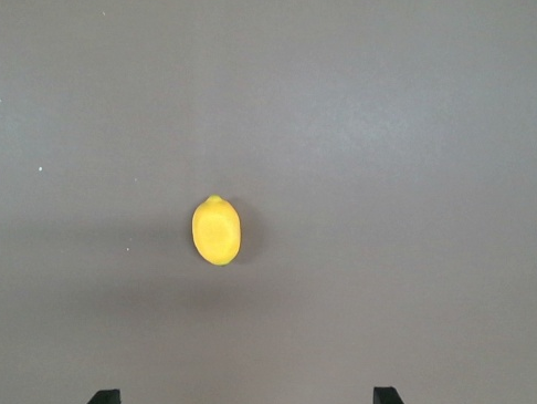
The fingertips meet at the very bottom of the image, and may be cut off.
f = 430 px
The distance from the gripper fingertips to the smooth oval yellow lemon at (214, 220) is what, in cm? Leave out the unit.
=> 39.0
